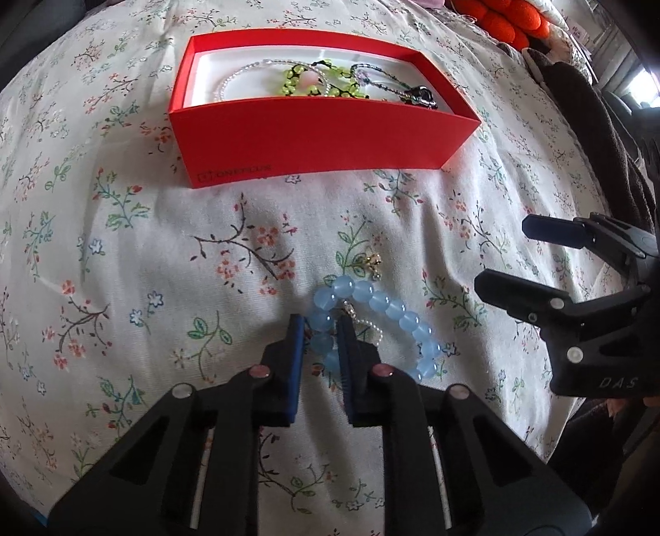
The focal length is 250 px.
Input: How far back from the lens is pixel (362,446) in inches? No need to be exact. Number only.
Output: 4
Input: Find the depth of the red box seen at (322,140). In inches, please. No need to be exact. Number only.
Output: 5
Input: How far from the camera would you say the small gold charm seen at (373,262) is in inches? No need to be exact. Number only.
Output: 5
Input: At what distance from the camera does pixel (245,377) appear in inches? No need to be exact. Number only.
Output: 3
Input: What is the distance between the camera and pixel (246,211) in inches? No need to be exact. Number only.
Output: 5
